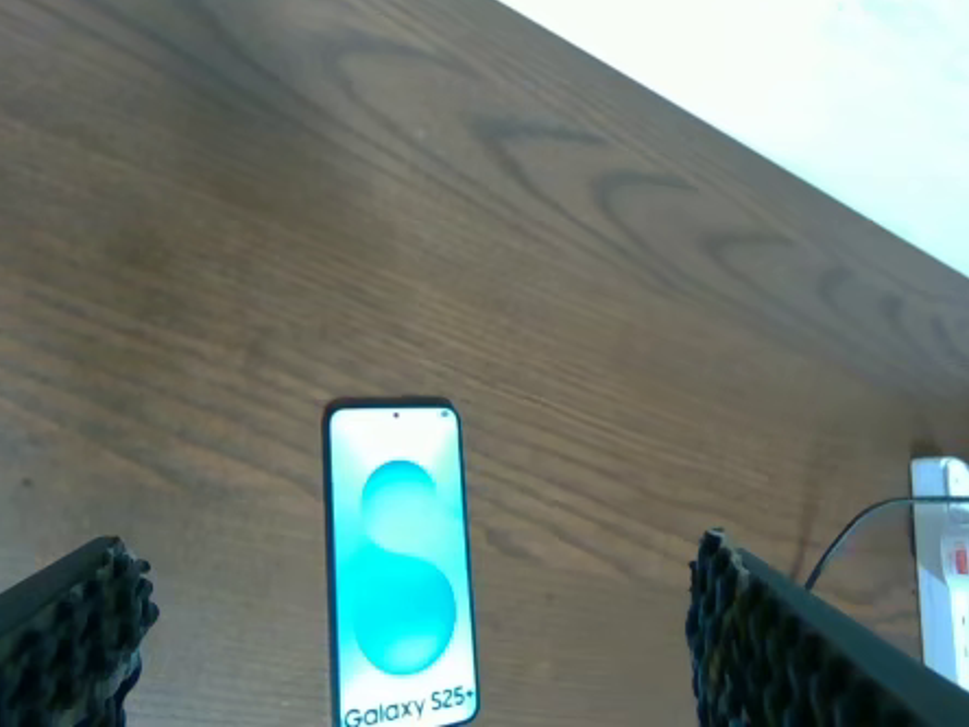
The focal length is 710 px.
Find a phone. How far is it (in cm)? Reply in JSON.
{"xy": [391, 439], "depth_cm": 35.8}
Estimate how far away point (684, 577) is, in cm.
44.3
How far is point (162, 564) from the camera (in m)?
0.30
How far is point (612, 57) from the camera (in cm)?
51.1
